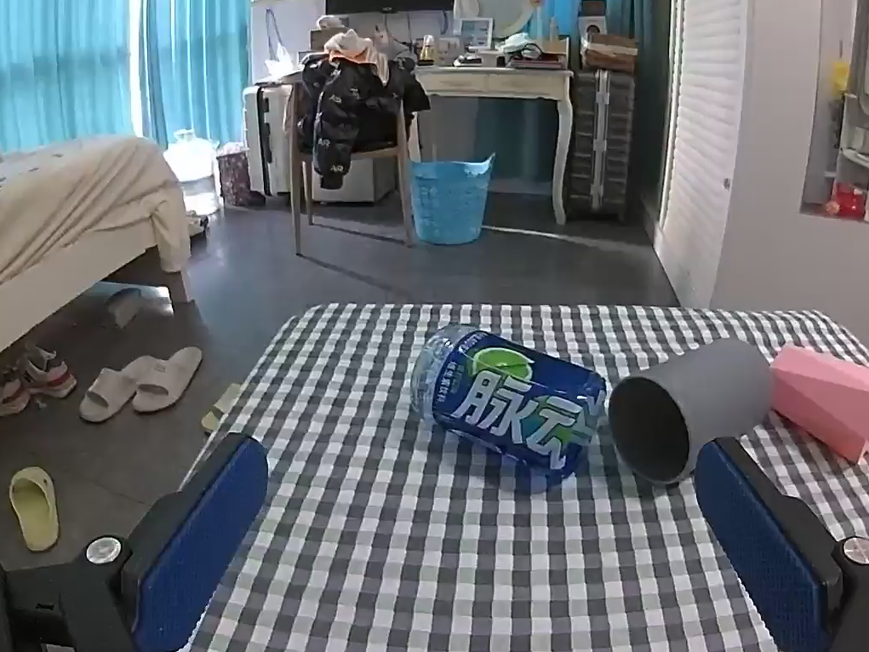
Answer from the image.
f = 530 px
If a reach ended at the blue bottle at pixel (512, 407) instead of the pink cup at pixel (831, 398), which way must the arm go to fix it, left or right? Answer: right
Suppose the blue bottle at pixel (512, 407) stays put and the pink cup at pixel (831, 398) is blown away from it. Would the pink cup at pixel (831, 398) drift to the right in the photo? Answer: yes
